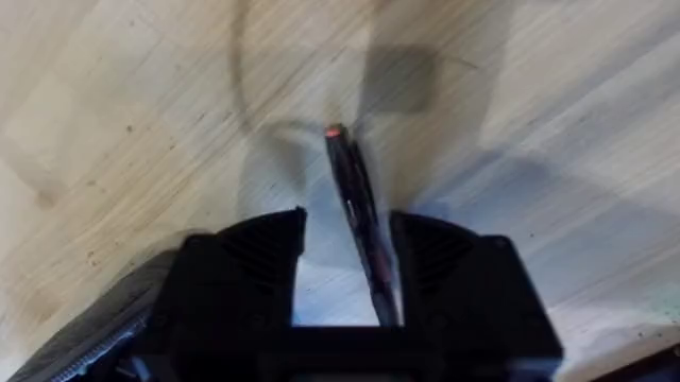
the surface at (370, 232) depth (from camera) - 8 inches
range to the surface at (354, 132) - 8 inches
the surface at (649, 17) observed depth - 6 inches
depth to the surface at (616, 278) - 8 inches
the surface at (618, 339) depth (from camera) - 9 inches
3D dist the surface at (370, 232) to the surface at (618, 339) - 6 inches
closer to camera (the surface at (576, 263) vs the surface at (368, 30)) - The surface at (368, 30)
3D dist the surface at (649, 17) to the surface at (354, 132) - 5 inches
